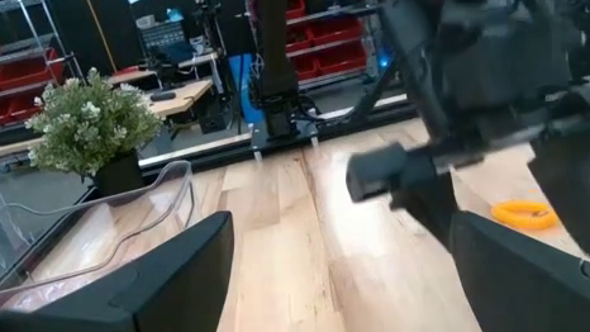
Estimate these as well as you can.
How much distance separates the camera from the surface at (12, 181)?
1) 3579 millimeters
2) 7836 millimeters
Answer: 1
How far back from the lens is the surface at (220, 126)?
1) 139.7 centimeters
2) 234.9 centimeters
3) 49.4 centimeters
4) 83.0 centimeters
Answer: 2
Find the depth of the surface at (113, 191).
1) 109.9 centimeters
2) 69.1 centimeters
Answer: 2
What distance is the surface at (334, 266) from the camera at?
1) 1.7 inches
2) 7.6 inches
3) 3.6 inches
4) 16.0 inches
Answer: 4
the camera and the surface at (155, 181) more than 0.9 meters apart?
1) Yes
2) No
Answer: 2
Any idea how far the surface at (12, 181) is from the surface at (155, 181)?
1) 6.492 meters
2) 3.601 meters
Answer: 2
